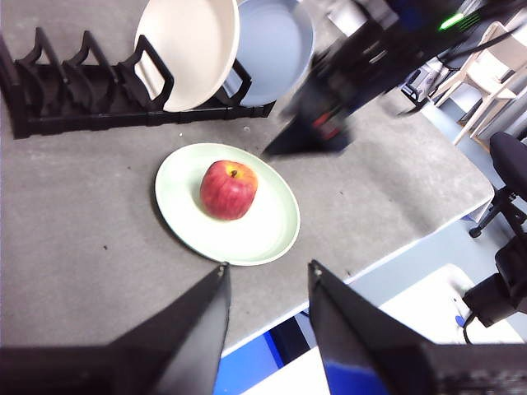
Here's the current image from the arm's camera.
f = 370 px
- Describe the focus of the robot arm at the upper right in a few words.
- blurred, out of focus
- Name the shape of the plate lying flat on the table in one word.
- round
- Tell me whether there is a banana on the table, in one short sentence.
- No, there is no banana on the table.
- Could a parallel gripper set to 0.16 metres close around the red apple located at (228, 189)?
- yes
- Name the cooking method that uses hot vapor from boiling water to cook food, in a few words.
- steaming
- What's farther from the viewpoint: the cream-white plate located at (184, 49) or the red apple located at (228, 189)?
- the cream-white plate
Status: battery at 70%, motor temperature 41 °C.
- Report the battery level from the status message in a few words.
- 70%
